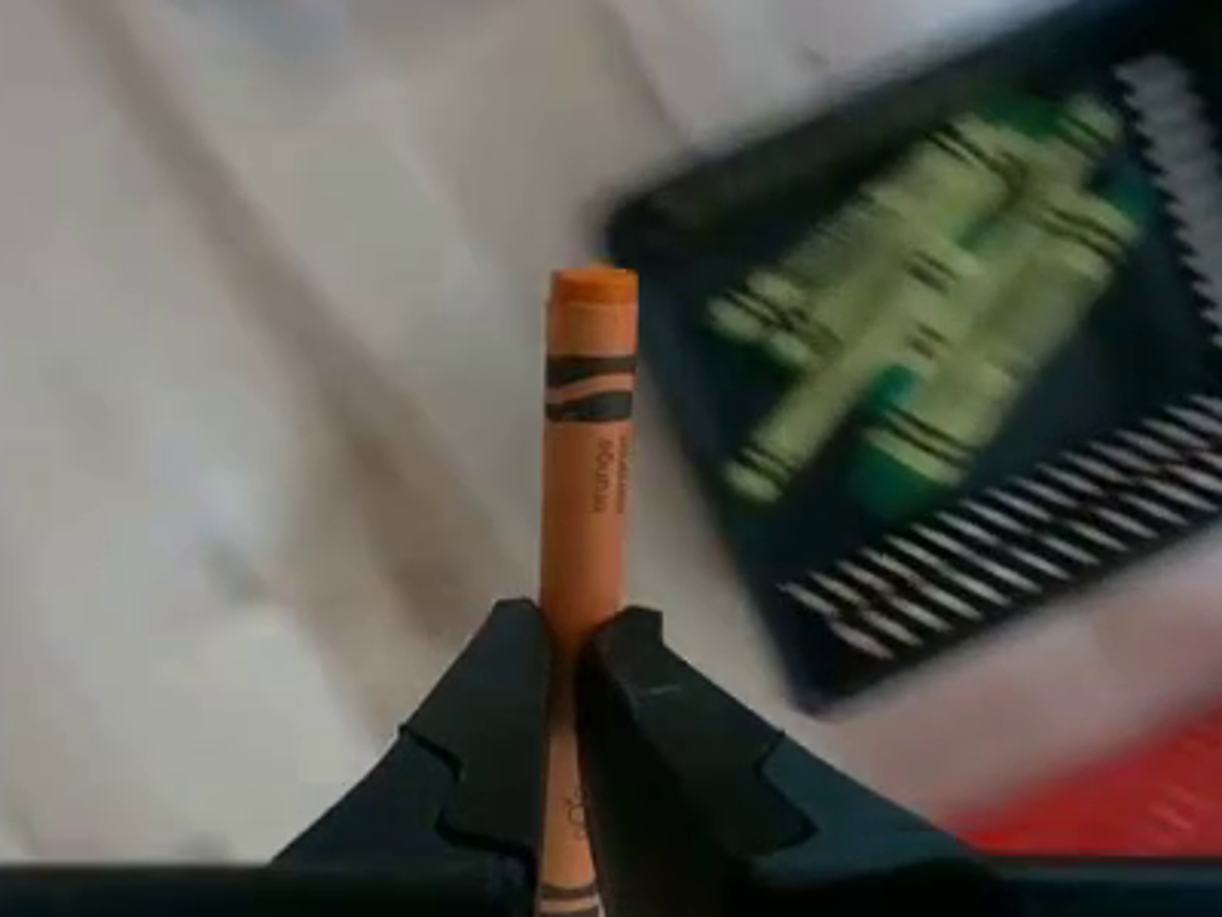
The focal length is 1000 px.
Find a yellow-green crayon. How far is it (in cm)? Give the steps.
Pixel: (924, 444)
Opposite edges: (871, 509), (1134, 183)
Size in the image = √((1134 − 871)² + (509 − 183)²) = 419 px
Real size ≈ 10.1 cm
Depth = focal length × real size ÷ size in the image = 1000 × 10.1 ÷ 419 = 24.1 cm
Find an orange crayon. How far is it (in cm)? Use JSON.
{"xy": [597, 298], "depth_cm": 9.3}
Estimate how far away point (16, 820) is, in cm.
24.9
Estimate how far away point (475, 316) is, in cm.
24.4
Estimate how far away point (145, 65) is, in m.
0.24
